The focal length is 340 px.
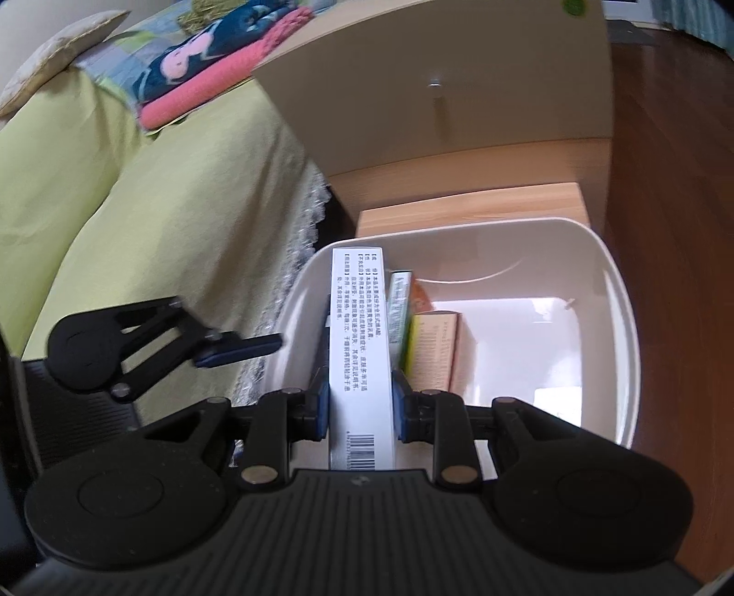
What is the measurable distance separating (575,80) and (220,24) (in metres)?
0.79

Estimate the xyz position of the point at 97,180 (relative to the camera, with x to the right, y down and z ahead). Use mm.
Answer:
(-752, -329, 708)

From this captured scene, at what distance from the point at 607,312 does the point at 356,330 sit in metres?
0.20

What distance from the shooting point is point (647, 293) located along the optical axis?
0.47 metres

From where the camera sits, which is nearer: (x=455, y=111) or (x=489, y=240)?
(x=489, y=240)

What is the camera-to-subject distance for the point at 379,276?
144 millimetres

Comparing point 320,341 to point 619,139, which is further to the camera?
point 619,139

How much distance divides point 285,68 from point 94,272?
381mm

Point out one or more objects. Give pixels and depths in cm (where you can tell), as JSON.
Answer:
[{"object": "small wooden tabletop", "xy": [458, 206], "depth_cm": 42.3}, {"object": "white bin", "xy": [614, 284], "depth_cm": 19.4}, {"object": "green cover", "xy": [114, 206]}, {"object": "long white box", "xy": [360, 348], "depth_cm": 12.5}]

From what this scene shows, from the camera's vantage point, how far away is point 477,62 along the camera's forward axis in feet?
0.88

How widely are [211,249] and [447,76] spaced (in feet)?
1.17

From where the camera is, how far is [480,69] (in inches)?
10.80

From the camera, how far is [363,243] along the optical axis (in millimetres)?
316

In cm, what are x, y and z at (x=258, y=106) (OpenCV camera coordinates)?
(-18.9, -34.6, 53.1)

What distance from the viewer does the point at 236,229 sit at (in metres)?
0.46

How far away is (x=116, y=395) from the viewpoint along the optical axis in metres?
0.12

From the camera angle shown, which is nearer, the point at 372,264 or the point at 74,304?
the point at 372,264

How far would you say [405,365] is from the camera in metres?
0.27
